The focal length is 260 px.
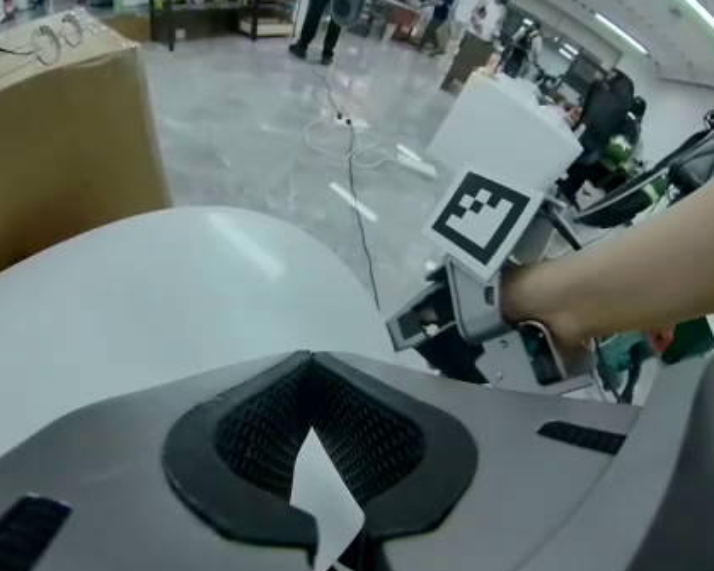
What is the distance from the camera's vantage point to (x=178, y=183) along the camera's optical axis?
0.78 metres

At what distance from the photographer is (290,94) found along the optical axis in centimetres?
135.1

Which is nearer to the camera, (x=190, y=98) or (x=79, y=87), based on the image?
(x=79, y=87)

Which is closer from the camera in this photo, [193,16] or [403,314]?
[403,314]

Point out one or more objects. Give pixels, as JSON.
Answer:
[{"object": "smooth lid", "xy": [128, 304]}]

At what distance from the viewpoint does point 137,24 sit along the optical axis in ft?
3.29

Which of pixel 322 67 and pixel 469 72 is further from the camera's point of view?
pixel 469 72

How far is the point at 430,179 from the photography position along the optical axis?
1.37m

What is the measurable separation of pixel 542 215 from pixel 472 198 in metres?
0.05

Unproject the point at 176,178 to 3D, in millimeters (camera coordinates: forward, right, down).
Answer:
(788, -700, -399)

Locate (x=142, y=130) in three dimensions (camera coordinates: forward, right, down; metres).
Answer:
(0.198, -0.246, -0.172)

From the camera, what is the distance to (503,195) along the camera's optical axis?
0.514ft

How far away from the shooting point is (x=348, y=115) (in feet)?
4.71

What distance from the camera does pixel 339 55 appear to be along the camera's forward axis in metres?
2.10

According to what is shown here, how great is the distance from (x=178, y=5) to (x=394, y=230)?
267.9 cm

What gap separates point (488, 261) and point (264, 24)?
130.15 inches

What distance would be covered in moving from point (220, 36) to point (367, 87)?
5.553 ft

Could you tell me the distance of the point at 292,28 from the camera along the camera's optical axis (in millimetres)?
1981
